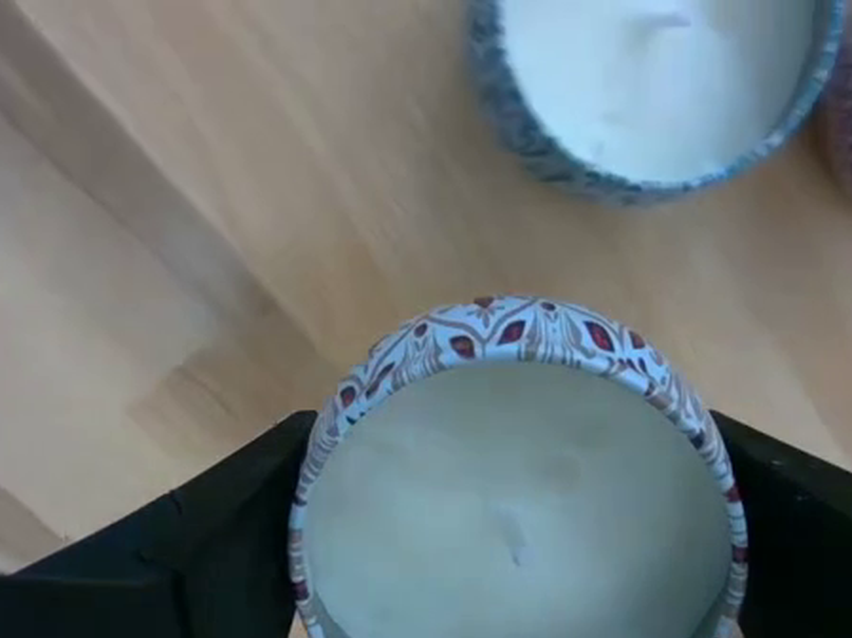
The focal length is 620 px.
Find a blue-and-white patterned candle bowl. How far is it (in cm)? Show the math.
Position in the image: (646, 93)
Opposite edges: (482, 102), (813, 102)
Apparent size = 813 - 482 = 331 px
Actual size ≈ 5.6 cm
Distance = focal length * actual size / apparent size = 620 * 5.6 / 331 = 10.5 cm
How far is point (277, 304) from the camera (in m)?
0.141
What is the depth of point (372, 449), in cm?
8.7
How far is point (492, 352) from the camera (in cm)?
7.4
